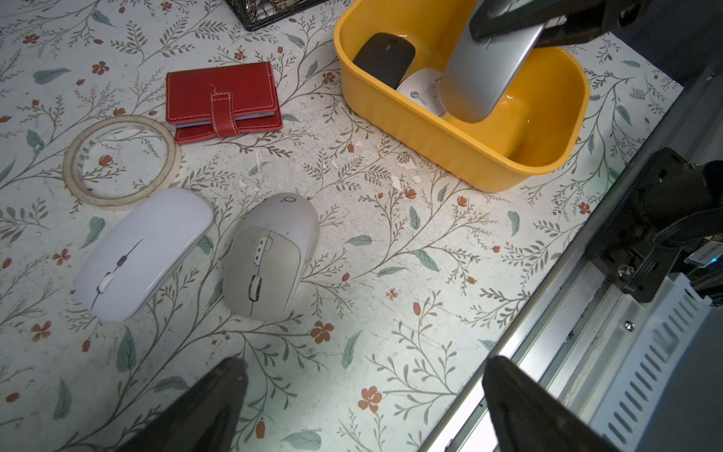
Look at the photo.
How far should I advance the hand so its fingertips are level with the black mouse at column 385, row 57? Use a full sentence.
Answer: Only counting the approach direction, the black mouse at column 385, row 57 is forward of the fingertip plane by 274mm.
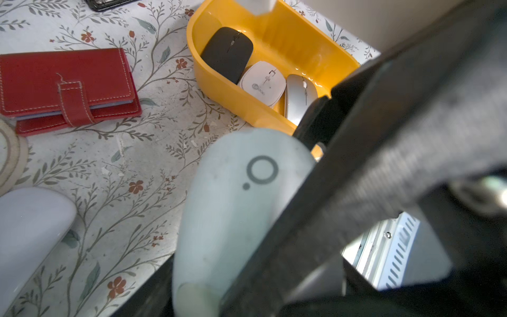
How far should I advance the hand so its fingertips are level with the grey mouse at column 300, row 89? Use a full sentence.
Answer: Only counting the approach direction, the grey mouse at column 300, row 89 is forward of the fingertip plane by 220mm.
